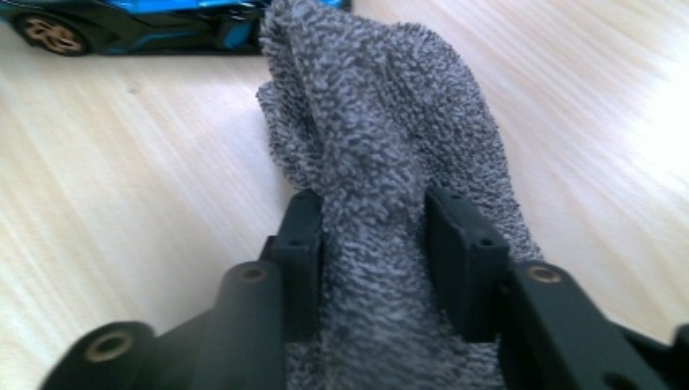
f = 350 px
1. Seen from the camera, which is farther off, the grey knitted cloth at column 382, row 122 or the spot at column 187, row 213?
the spot at column 187, row 213
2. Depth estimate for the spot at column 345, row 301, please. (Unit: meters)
about 0.082 m
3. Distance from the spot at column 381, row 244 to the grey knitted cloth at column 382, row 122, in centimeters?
about 3.3 cm
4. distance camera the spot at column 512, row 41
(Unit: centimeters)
about 17.1 cm
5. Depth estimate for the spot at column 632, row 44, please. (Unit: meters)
about 0.175 m
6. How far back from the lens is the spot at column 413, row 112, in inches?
about 4.1 in
